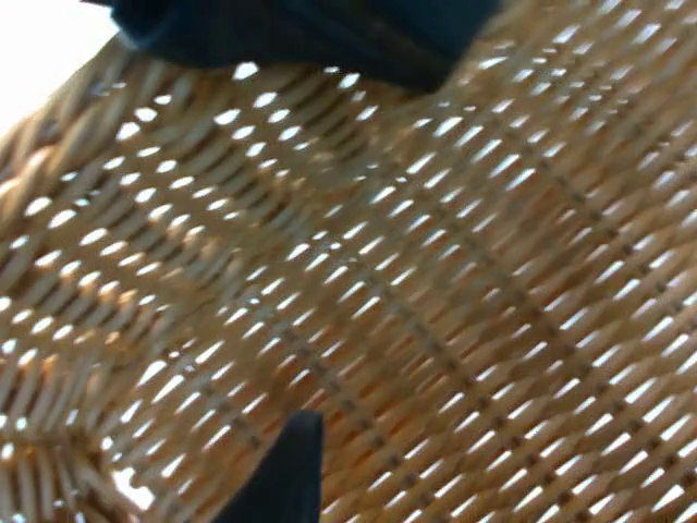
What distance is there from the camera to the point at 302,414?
0.11 m

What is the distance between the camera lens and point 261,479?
90mm

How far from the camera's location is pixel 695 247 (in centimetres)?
16.8

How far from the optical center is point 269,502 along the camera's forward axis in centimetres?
8.4

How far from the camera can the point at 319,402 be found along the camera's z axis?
16.7 centimetres
